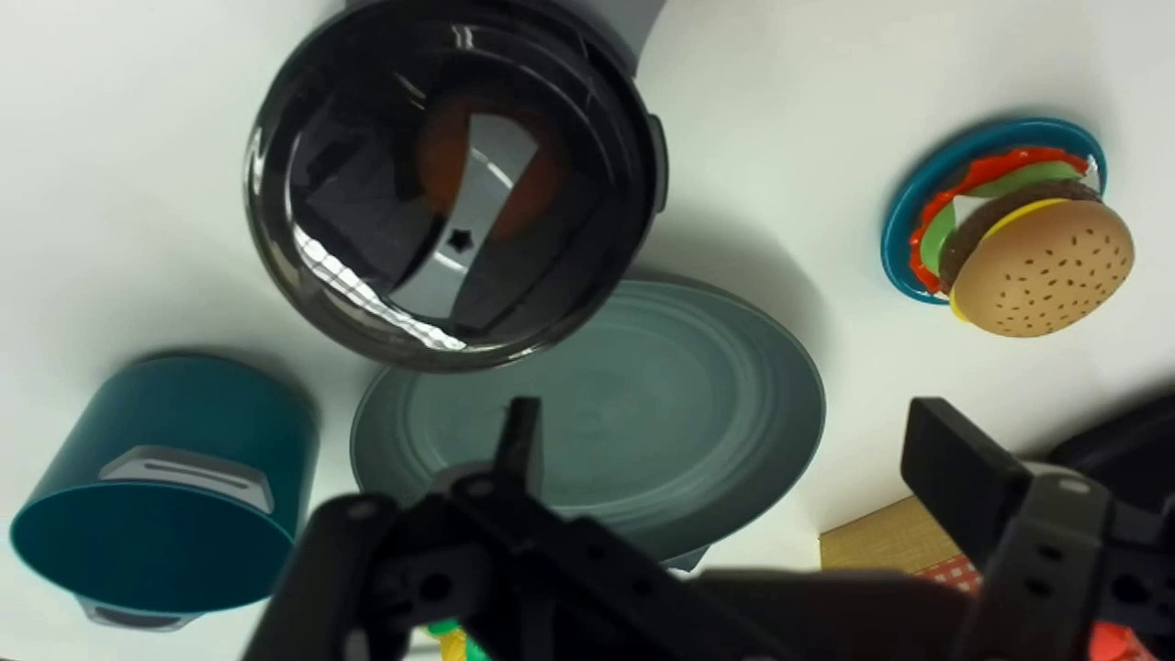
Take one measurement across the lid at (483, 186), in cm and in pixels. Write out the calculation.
Real size ≈ 11.9 cm
Endpoints: (244, 186), (665, 186)
Size in the image = 665 − 244 = 421 px
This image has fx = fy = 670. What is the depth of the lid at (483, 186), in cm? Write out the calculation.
Depth = focal length × real size ÷ size in the image = 670 × 11.9 ÷ 421 = 18.9 cm
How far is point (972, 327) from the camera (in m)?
0.387
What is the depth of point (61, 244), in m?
0.288
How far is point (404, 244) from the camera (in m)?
0.204
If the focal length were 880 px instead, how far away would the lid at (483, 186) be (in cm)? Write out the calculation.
Depth = focal length × real size ÷ size in the image = 880 × 11.9 ÷ 421 = 24.9 cm
